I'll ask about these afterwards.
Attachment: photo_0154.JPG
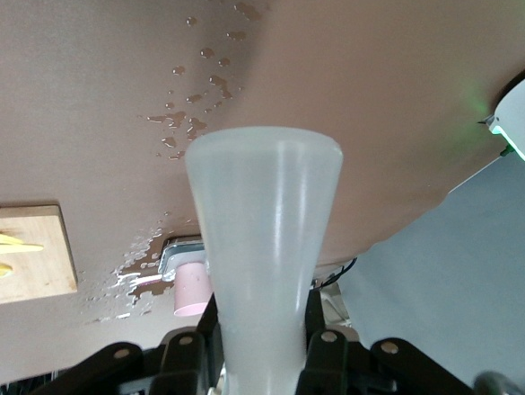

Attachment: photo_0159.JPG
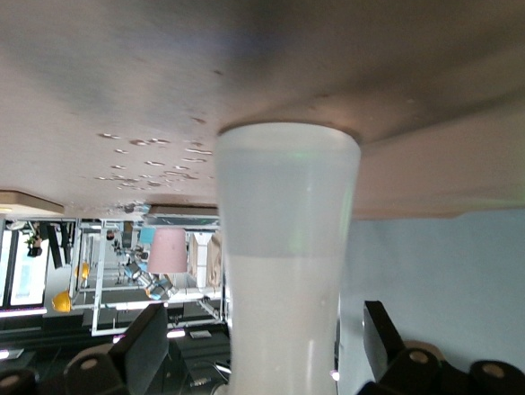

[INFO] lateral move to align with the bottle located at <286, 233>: right: 1.0 cm
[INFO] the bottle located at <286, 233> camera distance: 13.9 cm
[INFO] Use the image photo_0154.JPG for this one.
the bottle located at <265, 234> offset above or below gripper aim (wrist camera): up: 4.7 cm
